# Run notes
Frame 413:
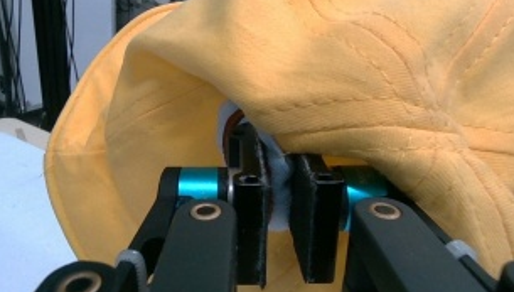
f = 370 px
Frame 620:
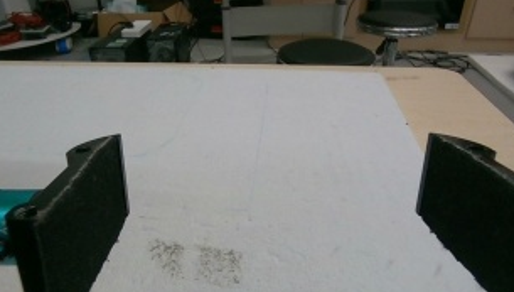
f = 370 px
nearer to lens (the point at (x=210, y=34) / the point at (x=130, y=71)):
The point at (x=130, y=71)
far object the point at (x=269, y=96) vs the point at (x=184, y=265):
The point at (x=269, y=96)
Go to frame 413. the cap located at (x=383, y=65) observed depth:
9 cm
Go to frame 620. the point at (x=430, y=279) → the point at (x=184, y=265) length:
12 cm
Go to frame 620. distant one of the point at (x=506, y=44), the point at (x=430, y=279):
The point at (x=506, y=44)
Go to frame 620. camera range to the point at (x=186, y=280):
18 cm
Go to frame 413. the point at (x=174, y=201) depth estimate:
8 cm
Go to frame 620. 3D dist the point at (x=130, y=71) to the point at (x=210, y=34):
259 cm
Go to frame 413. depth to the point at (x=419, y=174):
8 cm
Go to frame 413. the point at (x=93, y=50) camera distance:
224 cm
